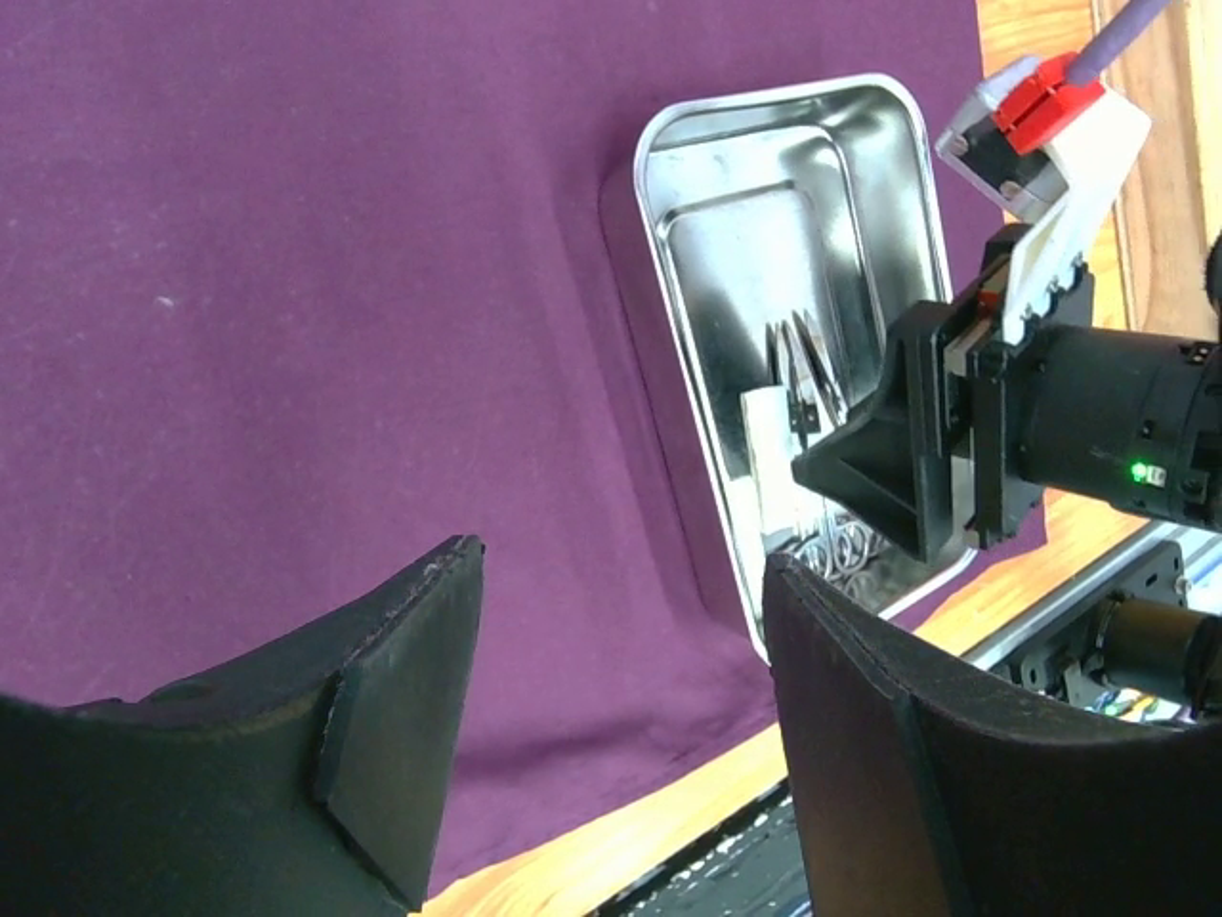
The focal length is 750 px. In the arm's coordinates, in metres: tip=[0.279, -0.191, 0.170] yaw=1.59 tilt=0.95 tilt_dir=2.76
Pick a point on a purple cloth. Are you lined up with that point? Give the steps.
Purple cloth: at (316, 335)
Going straight down, the gripper lands at: (432, 499)
Gap right in the picture ≈ -0.043 m
Gap up in the picture ≈ 0.058 m
Picture right, in the arm's axes = (cos(yaw), sin(yaw)) = (cos(1.59), sin(1.59)) = (-0.019, 1.000)
Picture up, in the arm's axes = (-sin(yaw), cos(yaw)) = (-1.000, -0.019)
Move = gap right × picture right + gap up × picture up = -0.043 × (-0.019, 1.000) + 0.058 × (-1.000, -0.019) = (-0.057, -0.044) m
New position = tip + move = (0.279, -0.191) + (-0.057, -0.044) = (0.222, -0.235) m
Distance to move = √((-0.057)² + (-0.044)²) = 0.072 m
Lined up (within 0.02 m)? 0.072 ≥ 0.02, so no
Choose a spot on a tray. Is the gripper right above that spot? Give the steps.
Tray: at (770, 209)
Going straight down, the gripper lands at: (432, 499)
Gap right in the picture ≈ 0.157 m
Gap up in the picture ≈ 0.135 m
Picture right, in the arm's axes = (cos(yaw), sin(yaw)) = (cos(1.59), sin(1.59)) = (-0.019, 1.000)
Picture up, in the arm's axes = (-sin(yaw), cos(yaw)) = (-1.000, -0.019)
Move = gap right × picture right + gap up × picture up = 0.157 × (-0.019, 1.000) + 0.135 × (-1.000, -0.019) = (-0.138, 0.154) m
New position = tip + move = (0.279, -0.191) + (-0.138, 0.154) = (0.141, -0.037) m
Distance to move = √((-0.138)² + 0.154²) = 0.207 m
Lined up (within 0.02 m)? 0.207 ≥ 0.02, so no
